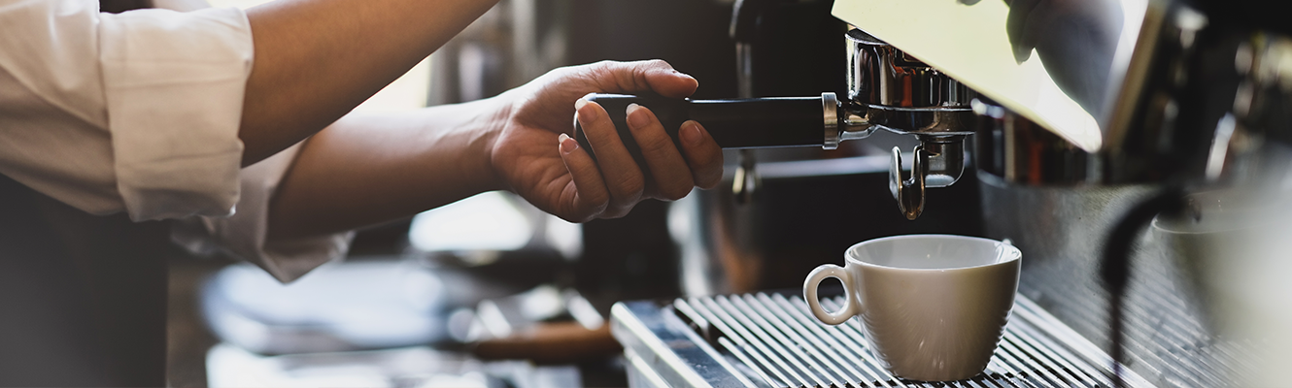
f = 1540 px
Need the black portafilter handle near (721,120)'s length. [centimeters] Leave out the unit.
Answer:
12.6
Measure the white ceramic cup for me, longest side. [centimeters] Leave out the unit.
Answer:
10.4
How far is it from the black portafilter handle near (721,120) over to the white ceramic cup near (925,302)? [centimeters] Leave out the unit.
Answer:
13.7
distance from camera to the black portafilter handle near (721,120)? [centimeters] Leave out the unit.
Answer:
78.1
